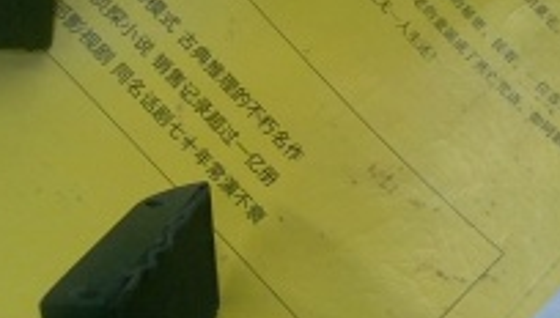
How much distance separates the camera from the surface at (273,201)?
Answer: 0.101 m
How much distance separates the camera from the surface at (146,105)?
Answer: 0.108 m
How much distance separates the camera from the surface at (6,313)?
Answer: 0.104 m
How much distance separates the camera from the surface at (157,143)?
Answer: 0.108 m
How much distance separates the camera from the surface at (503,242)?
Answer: 0.088 m
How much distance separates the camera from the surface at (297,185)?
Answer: 0.101 m
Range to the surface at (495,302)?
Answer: 0.085 m
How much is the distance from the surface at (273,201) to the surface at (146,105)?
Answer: 0.028 m
